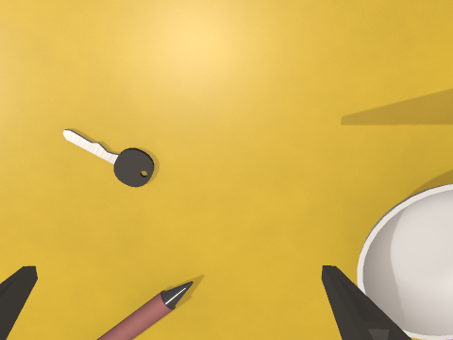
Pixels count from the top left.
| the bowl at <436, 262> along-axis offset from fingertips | 11 cm |
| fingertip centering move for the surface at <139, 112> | 3 cm left, 2 cm up |
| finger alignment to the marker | 3 cm left, 11 cm down |
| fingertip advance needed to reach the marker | 11 cm |
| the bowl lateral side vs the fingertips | right |
